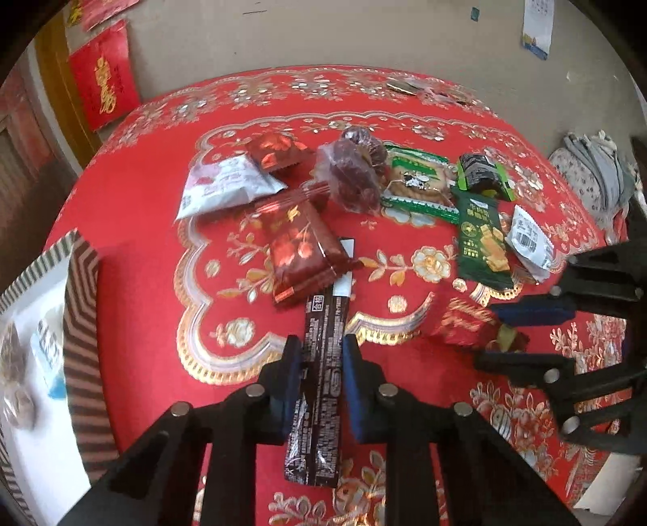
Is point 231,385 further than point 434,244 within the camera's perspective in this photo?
No

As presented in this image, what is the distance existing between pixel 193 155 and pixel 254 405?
24.6 cm

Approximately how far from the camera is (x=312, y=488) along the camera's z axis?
0.299ft

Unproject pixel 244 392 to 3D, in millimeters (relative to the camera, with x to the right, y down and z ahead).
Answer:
(-26, 40, 77)

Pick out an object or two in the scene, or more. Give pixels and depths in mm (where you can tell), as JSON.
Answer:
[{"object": "green-gold packet", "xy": [483, 247], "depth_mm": 157}, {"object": "blurred packet", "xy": [465, 324], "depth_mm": 115}, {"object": "dark red packet", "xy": [301, 253], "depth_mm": 126}, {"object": "striped box", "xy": [81, 324]}, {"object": "red tablecloth", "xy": [142, 227], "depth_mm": 165}, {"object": "small red packet", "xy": [277, 150], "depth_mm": 158}]

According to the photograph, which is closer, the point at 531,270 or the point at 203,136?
the point at 531,270

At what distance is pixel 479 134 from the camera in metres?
0.284

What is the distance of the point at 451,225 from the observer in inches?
6.98

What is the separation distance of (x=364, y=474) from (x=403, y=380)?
0.184 ft

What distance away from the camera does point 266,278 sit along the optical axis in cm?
14.7

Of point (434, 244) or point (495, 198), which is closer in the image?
point (434, 244)

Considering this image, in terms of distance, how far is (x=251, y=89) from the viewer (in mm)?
315

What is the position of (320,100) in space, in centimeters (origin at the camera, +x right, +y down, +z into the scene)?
(0.1, -25.0, 28.5)

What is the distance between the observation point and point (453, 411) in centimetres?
6.5

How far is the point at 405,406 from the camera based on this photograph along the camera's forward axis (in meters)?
0.070

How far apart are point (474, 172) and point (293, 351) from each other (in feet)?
0.716

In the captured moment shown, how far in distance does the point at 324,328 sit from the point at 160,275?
116 millimetres

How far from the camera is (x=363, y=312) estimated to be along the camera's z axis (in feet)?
0.457
